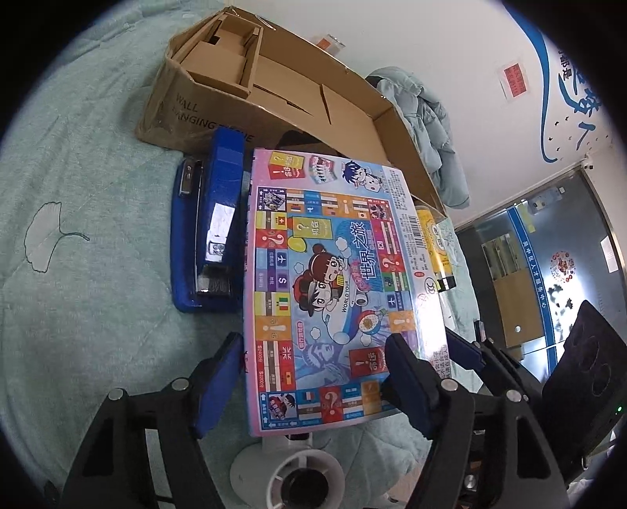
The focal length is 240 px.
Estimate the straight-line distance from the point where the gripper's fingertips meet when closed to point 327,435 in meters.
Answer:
0.107

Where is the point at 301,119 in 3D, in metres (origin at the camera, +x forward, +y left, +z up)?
(0.298, 0.019, 0.218)

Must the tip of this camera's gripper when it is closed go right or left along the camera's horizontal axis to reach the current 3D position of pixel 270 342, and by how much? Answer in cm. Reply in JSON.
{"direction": "left", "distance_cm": 2.0}

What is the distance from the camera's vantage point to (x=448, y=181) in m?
0.590

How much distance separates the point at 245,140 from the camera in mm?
170

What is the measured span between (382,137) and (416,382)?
21.33 inches

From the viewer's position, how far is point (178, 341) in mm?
127

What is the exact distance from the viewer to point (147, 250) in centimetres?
13.0

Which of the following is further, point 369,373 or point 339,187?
point 339,187

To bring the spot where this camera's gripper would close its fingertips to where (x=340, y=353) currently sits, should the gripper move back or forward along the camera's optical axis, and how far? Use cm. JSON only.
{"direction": "back", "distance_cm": 2.0}

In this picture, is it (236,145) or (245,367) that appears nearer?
(245,367)

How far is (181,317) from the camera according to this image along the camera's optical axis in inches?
5.26

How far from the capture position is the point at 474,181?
4.984ft

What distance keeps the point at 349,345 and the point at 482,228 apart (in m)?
2.693

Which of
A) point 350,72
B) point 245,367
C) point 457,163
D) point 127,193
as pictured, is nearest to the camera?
point 245,367

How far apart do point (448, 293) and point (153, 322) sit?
489 mm

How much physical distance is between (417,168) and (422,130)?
0.764ft

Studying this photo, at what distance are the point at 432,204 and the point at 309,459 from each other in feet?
1.336

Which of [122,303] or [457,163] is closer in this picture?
[122,303]

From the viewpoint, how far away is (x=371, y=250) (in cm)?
13.7

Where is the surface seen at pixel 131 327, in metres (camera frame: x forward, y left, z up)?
(0.109, 0.108, -0.033)

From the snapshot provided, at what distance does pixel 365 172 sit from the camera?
164 millimetres

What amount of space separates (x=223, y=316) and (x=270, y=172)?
9.9cm

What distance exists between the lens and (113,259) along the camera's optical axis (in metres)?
0.112

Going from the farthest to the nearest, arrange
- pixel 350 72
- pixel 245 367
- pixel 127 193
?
pixel 350 72
pixel 127 193
pixel 245 367

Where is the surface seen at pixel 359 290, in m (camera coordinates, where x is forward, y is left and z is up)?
(0.125, -0.023, -0.010)

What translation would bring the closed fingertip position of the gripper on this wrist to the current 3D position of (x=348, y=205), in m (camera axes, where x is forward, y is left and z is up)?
(0.016, -0.021, 0.076)
